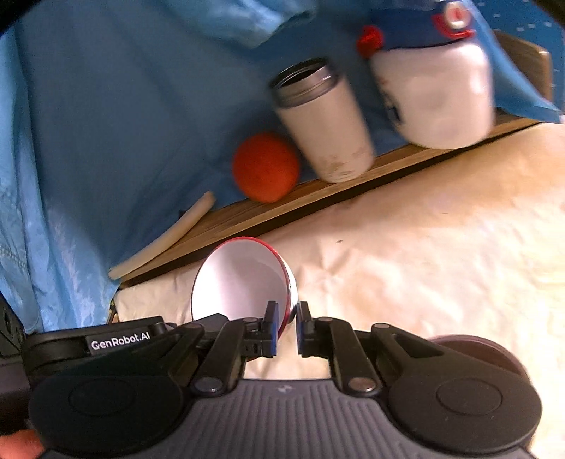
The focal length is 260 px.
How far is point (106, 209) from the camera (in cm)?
31.6
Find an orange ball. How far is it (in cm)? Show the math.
Pixel: (265, 166)
Edges: (242, 191), (289, 143)
Span in pixels = sqrt((289 - 242)**2 + (191 - 143)**2) = 67 px
Real span ~ 6.9 cm
Distance from the camera = focal length * real span / span in pixels = 260 * 6.9 / 67 = 26.8 cm
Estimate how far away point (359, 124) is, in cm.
20.8
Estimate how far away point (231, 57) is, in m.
0.187
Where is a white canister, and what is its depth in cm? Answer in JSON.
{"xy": [316, 107], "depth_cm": 18.5}
